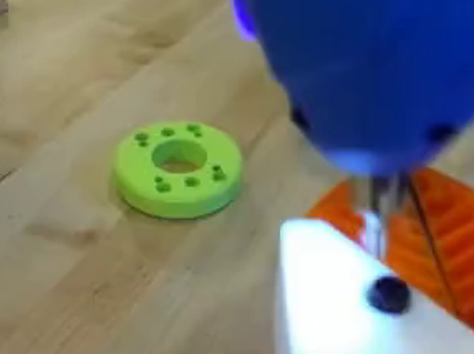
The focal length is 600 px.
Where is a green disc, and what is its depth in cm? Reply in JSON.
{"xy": [178, 164], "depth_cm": 43.0}
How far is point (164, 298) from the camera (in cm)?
34.6
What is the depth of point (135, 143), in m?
0.425
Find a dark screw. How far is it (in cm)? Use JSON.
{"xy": [386, 295], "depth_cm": 10.4}
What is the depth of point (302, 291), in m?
0.106
